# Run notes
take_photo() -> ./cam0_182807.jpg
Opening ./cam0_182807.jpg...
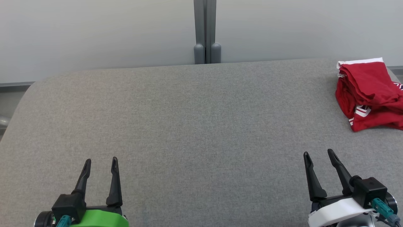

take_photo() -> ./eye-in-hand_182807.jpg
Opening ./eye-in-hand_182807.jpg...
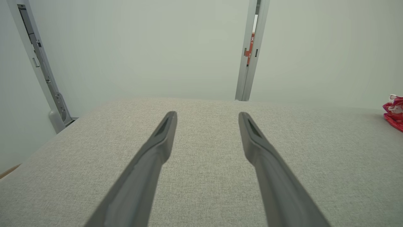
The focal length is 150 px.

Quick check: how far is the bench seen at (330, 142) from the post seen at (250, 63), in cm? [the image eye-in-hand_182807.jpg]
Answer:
about 51.1 cm
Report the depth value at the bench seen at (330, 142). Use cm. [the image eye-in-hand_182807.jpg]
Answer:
about 32.3 cm
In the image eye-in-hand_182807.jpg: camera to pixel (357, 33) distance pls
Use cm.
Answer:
about 66.1 cm
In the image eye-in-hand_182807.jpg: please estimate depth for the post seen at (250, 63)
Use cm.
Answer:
about 74.2 cm
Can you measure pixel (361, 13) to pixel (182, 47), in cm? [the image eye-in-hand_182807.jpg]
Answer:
about 79.7 cm
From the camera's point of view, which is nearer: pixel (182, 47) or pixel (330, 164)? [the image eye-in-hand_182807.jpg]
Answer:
pixel (330, 164)
